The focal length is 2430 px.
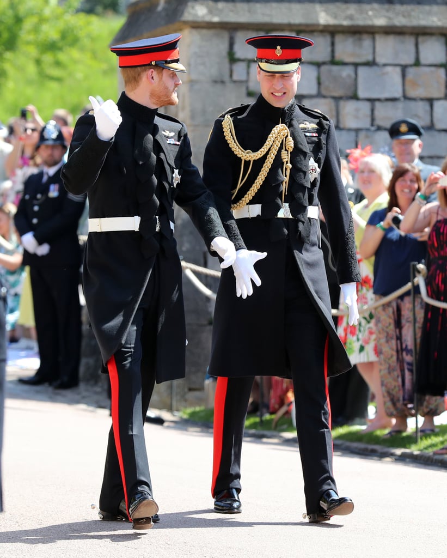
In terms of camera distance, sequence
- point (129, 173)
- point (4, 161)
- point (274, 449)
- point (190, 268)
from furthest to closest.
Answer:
point (4, 161) > point (190, 268) > point (274, 449) > point (129, 173)

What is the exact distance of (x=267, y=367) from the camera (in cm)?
1058

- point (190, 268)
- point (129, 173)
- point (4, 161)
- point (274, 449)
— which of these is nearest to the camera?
point (129, 173)

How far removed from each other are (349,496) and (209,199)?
6.59 feet

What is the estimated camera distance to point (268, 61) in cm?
1060

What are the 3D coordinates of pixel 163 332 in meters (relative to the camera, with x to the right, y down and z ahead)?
(-0.25, 0.22, 10.12)

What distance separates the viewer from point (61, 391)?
21.7 metres

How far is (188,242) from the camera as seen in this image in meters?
20.7

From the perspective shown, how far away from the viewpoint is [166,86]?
33.2 feet

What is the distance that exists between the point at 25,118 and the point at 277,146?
1606cm

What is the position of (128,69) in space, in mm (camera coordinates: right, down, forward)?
(-396, -875, 10172)

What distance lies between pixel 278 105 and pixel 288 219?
0.51m

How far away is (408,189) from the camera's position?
1627 cm

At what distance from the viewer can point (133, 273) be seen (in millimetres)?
9984

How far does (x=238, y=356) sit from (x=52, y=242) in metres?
11.5

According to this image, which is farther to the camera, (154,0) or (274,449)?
(154,0)

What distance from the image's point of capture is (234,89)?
2067 cm

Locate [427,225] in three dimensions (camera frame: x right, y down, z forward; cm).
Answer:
(134, -35, 1603)

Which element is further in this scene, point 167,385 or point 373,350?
point 167,385

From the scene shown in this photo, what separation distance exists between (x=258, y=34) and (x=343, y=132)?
1.30m

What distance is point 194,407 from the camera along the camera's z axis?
20.4 m

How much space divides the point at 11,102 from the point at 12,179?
46803 millimetres

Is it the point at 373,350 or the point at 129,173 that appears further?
the point at 373,350
